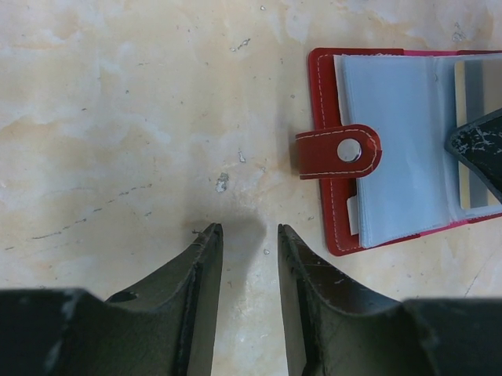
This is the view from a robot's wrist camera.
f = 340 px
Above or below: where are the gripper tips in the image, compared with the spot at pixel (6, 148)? below
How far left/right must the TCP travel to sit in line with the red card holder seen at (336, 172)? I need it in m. 0.036m to the right
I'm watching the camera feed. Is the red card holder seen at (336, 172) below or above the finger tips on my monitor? above
